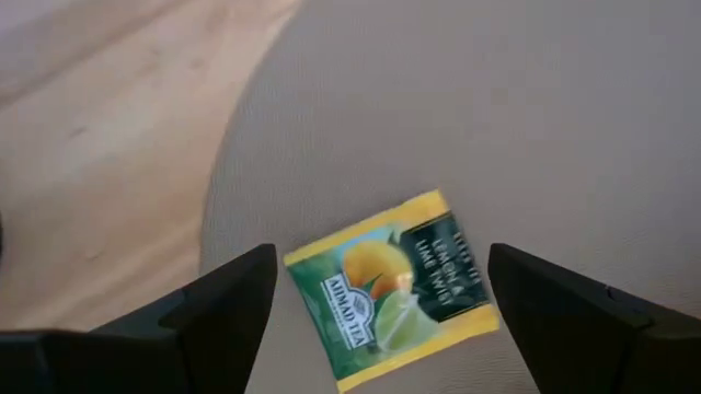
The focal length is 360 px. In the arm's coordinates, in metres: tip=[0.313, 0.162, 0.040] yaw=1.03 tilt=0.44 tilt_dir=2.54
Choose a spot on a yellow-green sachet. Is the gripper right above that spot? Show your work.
Yellow-green sachet: at (389, 289)
Where the gripper would land: (374, 253)
Gap right in the image: about 0.006 m
Gap up in the image: about -0.016 m
Image right, in the arm's axes = (cos(yaw), sin(yaw)) = (cos(1.03), sin(1.03)) = (0.515, 0.857)
Image up, in the arm's axes = (-sin(yaw), cos(yaw)) = (-0.857, 0.515)
Move = gap right * image right + gap up * image up = 0.006 * (0.515, 0.857) + (-0.016) * (-0.857, 0.515) = (0.017, -0.003) m
Target = tip + move = (0.313, 0.162) + (0.017, -0.003) = (0.330, 0.159) m
Distance to move = sqrt(0.017^2 + (-0.003)^2) = 0.017 m
Lined up (within 0.02 m)? 0.017 < 0.02, so yes
